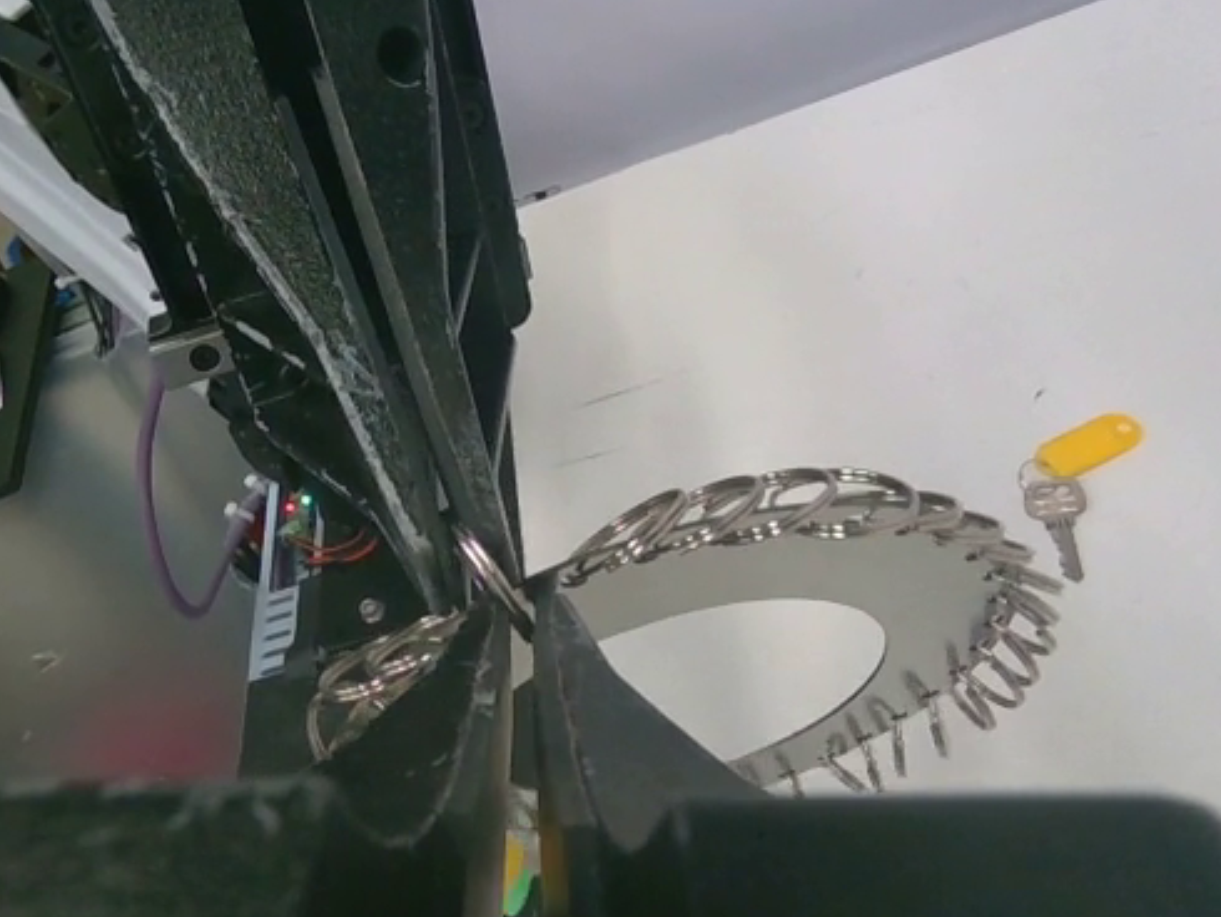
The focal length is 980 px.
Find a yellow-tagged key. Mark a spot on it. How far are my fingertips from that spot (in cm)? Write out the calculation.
Where the fingertips would meet: pixel (522, 618), depth ≈ 14.9 cm
Yellow-tagged key: pixel (1112, 434), depth ≈ 44.5 cm
Ahead = object depth - fingertip depth = 44.5 - 14.9 = 29.6 cm
Right of the fingertips ≈ 26.9 cm
Down from the fingertips ≈ -4.9 cm
Straight-line distance = √(ahead² + right² + down²) = √(29.6² + 26.9² + (-4.9)²) = 40.3 cm
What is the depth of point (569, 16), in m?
0.677
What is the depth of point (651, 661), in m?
0.464
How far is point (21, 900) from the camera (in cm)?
3.1
